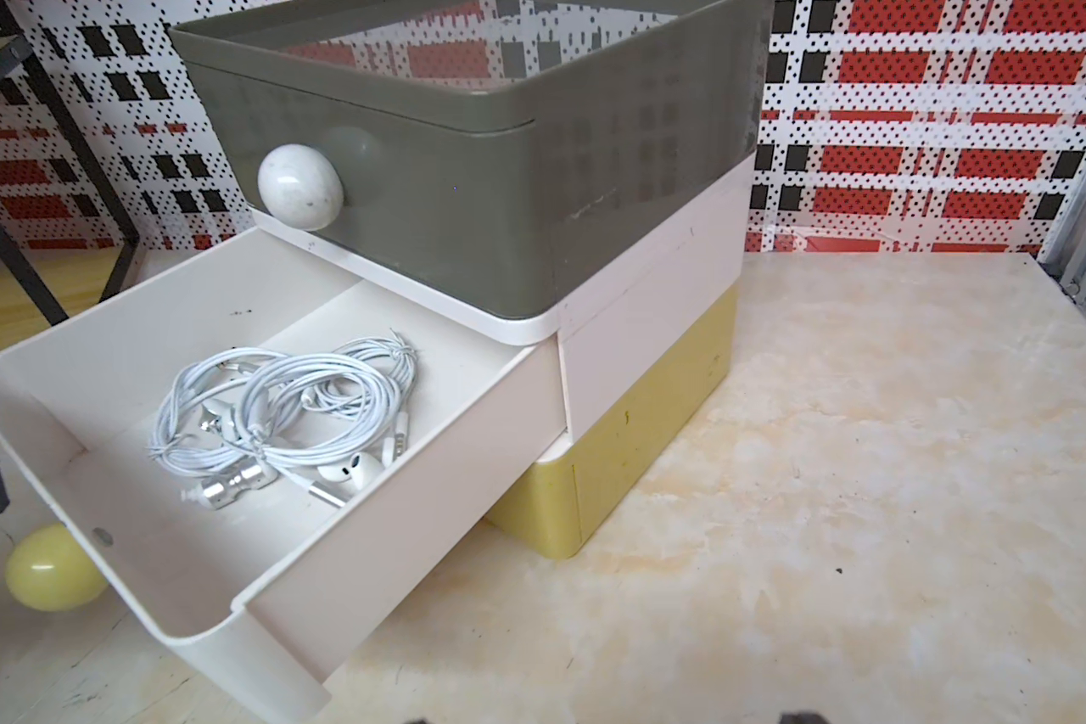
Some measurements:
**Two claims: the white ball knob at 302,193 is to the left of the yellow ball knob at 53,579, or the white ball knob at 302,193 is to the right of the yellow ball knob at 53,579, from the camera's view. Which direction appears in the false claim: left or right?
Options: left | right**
left

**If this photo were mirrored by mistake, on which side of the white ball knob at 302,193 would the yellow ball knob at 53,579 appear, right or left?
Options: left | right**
right

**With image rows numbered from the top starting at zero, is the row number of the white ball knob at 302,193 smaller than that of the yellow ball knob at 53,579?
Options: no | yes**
yes

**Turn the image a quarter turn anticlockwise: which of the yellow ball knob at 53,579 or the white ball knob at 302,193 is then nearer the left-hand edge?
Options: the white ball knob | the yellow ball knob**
the white ball knob

